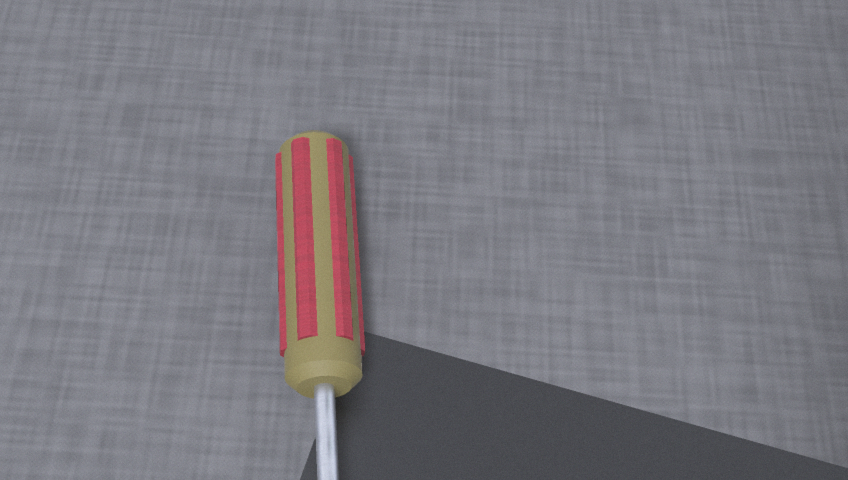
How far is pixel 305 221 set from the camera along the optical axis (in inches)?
13.33

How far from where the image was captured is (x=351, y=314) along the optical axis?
328mm

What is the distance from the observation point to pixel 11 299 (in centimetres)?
34.6

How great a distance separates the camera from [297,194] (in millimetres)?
344

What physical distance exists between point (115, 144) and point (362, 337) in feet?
0.34

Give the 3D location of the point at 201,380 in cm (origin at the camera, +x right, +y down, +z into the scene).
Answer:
(-6.0, 3.8, 33.6)

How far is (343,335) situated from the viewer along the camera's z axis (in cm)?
32.2

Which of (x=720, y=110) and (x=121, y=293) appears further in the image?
(x=720, y=110)

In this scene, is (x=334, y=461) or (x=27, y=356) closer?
(x=334, y=461)

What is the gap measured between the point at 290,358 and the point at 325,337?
0.035 ft

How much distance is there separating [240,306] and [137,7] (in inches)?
4.61

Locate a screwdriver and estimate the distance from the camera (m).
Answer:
(319,279), 0.330 m

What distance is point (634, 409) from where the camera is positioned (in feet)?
1.11

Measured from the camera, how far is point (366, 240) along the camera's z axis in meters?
0.36

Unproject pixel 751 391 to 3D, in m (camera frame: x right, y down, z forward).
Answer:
(0.090, 0.042, 0.343)

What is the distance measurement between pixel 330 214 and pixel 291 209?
0.037 feet

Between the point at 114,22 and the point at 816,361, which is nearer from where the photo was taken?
the point at 816,361

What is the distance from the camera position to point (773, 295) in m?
0.36
